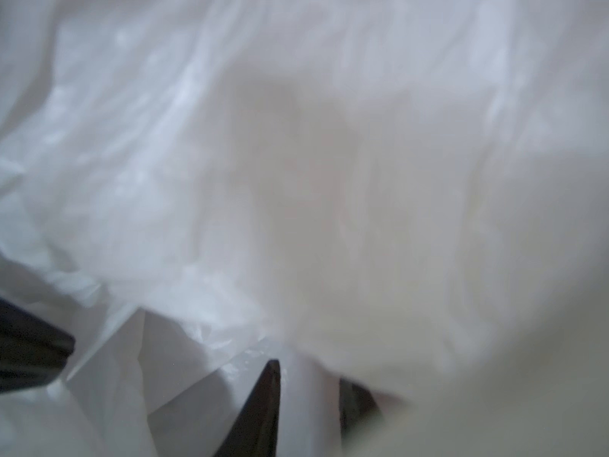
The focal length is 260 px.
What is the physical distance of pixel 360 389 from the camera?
0.251 feet

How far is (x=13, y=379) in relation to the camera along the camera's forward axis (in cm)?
7.5

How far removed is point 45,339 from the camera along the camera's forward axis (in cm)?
7.8

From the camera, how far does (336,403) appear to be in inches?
4.76

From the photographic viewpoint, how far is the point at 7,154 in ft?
0.22

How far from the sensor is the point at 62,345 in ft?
0.27

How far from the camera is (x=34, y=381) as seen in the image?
8.0 centimetres

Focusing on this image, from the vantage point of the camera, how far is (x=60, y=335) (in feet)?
0.27

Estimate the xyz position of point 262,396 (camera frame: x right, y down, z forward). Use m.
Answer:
(-0.012, 0.045, 0.074)

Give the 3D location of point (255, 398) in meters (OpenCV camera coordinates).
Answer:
(-0.014, 0.045, 0.073)

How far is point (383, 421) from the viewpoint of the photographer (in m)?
0.12

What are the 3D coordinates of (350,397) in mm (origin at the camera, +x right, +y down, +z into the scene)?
(13, 46, 74)
